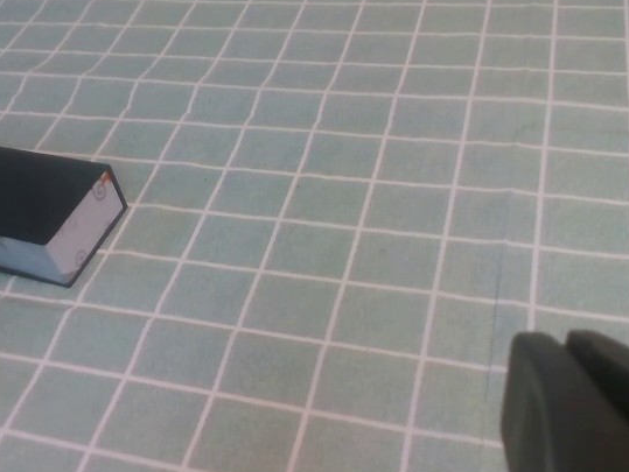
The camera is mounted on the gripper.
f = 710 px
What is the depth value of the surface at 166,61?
56.4 centimeters
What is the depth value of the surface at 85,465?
32.7 centimeters
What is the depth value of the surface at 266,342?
36.3 centimeters
